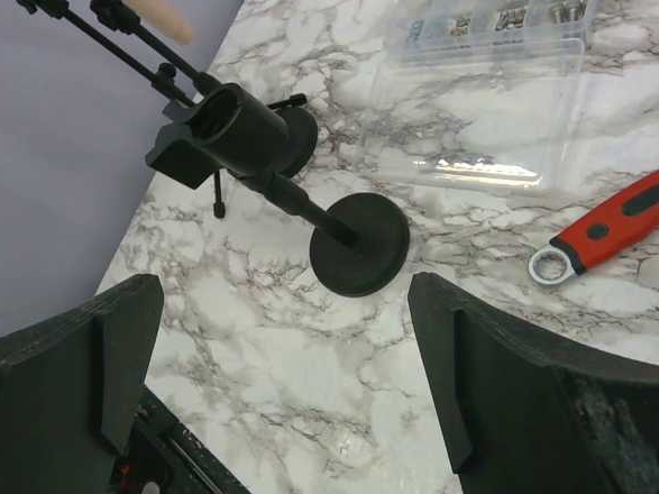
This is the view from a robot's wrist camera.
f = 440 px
The left-right offset of the red-handled wrench at (603, 230) with respect to the end effector is 23 centimetres right.
Ignoring sideways offset, the red-handled wrench at (603, 230) is ahead of the fingertips along the gripper's pointing direction by 12 centimetres.
